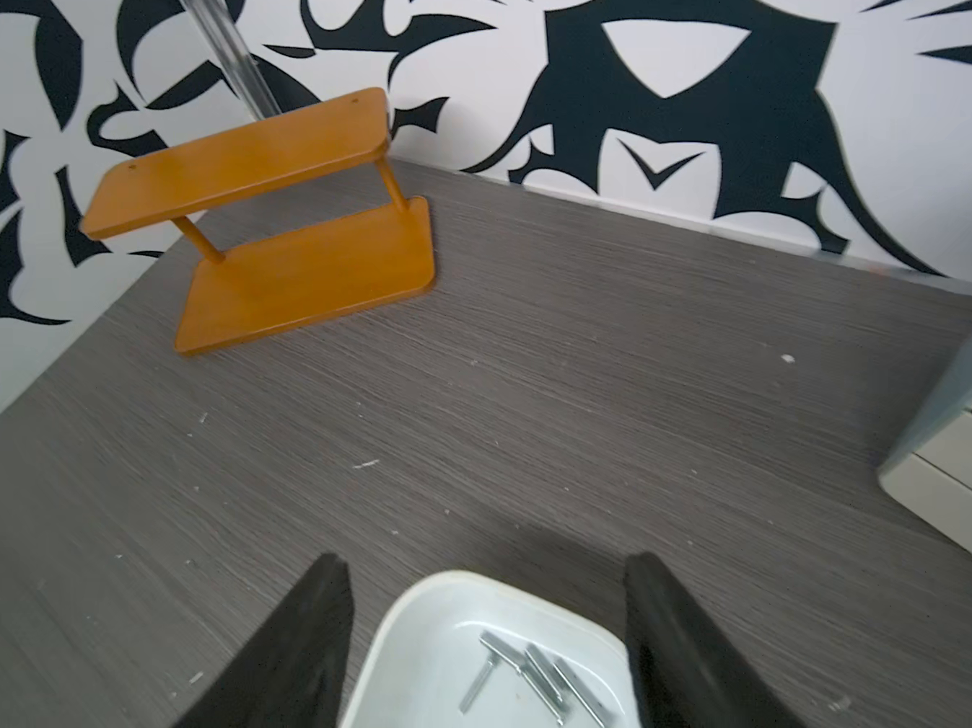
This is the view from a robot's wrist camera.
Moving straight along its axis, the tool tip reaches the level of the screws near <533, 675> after 11 centimeters.
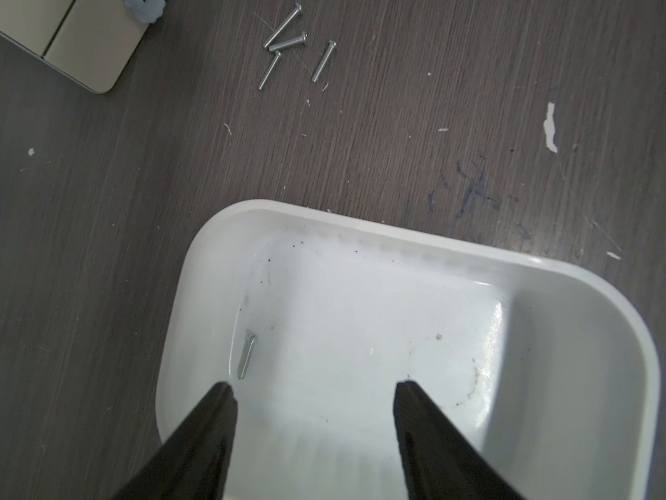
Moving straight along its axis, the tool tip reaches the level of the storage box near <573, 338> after 6 centimeters.
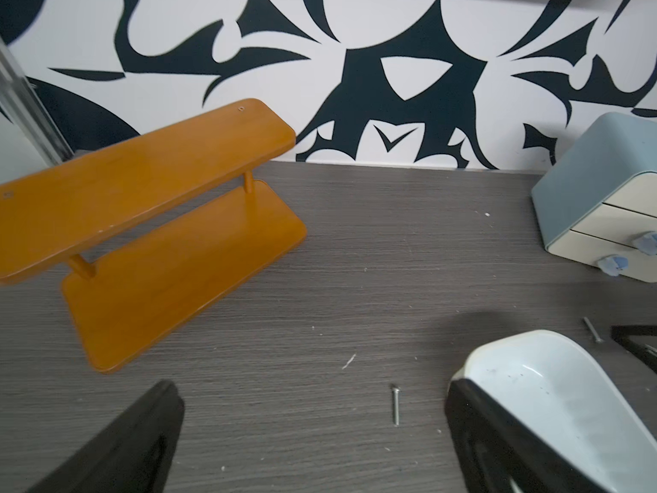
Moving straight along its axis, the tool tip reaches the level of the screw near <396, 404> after 14 centimeters.
